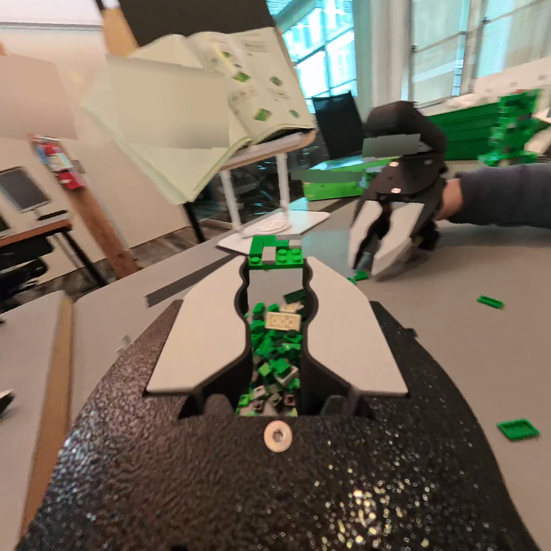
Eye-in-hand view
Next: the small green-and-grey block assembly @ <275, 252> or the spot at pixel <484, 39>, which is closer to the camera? the small green-and-grey block assembly @ <275, 252>
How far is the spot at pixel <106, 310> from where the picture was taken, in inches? 15 inches
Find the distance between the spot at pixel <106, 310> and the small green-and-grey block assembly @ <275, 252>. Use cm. 36 centimetres
